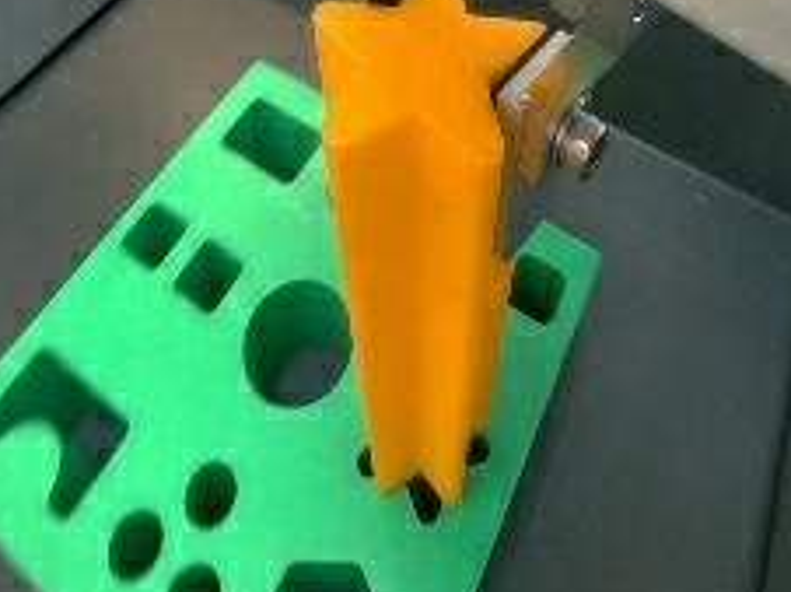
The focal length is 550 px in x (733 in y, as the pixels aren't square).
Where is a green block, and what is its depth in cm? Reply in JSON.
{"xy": [187, 551], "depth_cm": 21.9}
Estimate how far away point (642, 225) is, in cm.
35.2
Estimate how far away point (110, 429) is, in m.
0.287
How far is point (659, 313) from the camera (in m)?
0.324
